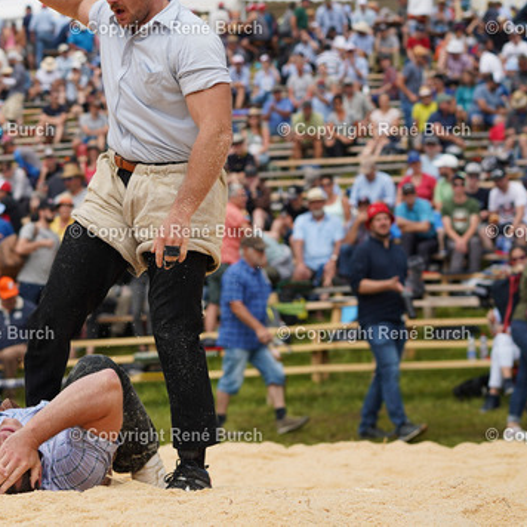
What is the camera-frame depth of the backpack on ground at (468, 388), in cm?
1088.3
